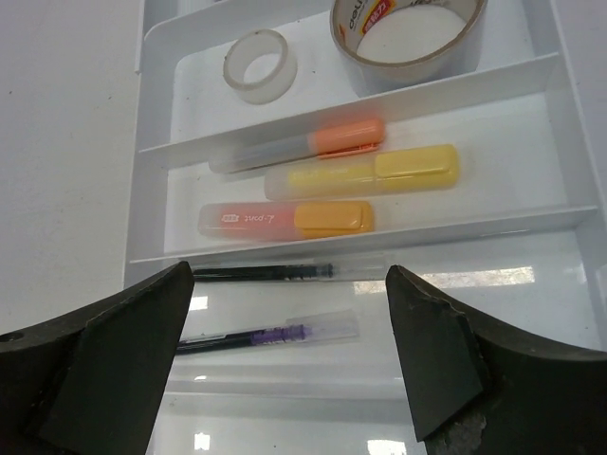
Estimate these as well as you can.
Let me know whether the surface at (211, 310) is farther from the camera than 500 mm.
No
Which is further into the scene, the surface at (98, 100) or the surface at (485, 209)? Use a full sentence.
Between the surface at (98, 100) and the surface at (485, 209), the object deeper in the scene is the surface at (98, 100).
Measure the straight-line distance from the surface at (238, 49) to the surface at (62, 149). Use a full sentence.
The vector from the surface at (238, 49) to the surface at (62, 149) has a length of 206 mm.
